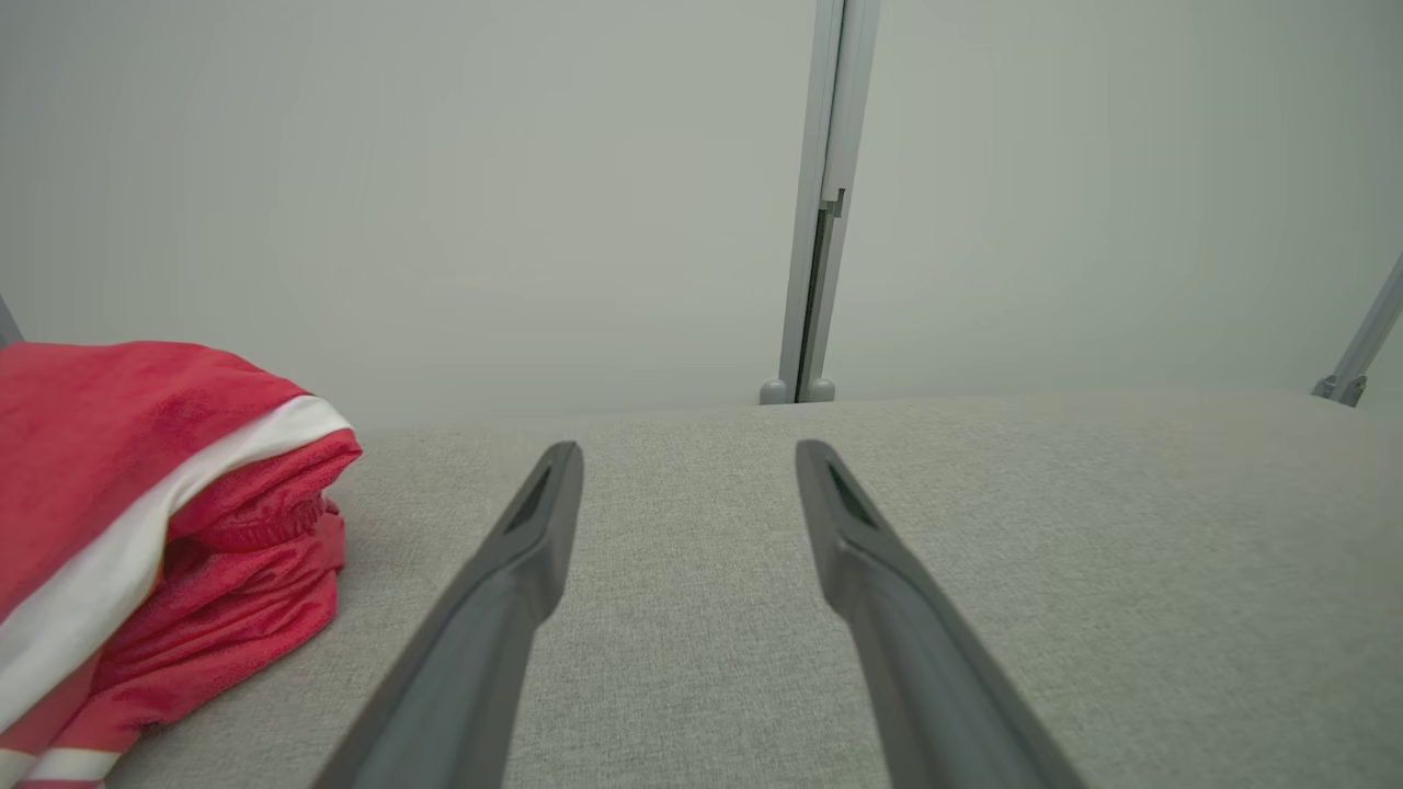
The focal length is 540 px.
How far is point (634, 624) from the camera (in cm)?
24.2
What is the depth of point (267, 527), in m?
0.218
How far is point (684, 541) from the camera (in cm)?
29.0
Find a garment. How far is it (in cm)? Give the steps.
Pixel: (172, 453)
Edge pixels: (180, 344), (180, 717)
Size in pixels = 717 − 344 = 373 px
True size ≈ 14.8 cm
Depth = focal length × true size / size in pixels = 540 × 14.8 / 373 = 21.4 cm
